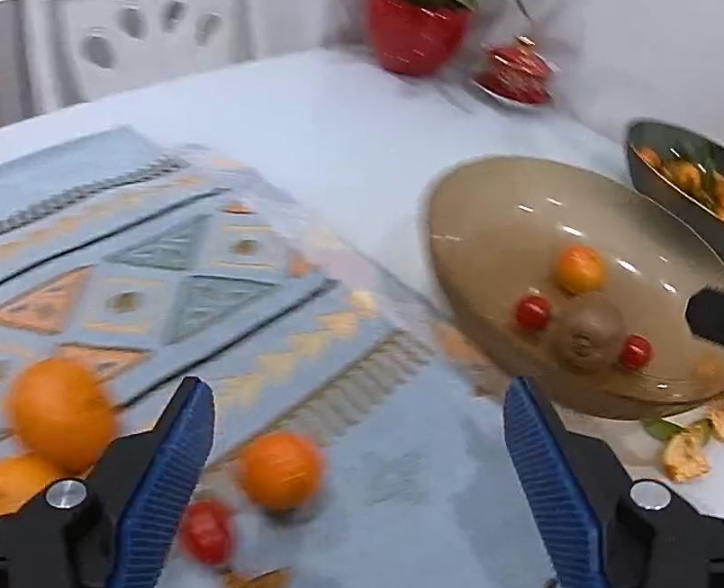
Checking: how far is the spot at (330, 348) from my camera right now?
~34.6 centimetres
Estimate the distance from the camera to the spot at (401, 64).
~74.9 centimetres
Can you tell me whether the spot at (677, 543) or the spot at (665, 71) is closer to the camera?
The spot at (677, 543)
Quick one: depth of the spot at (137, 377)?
~30.2 centimetres
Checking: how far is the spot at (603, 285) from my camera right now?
~45.4 centimetres
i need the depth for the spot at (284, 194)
~46.2 centimetres
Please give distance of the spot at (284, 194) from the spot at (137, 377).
~21.9 centimetres
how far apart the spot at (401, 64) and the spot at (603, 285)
~46.4 centimetres
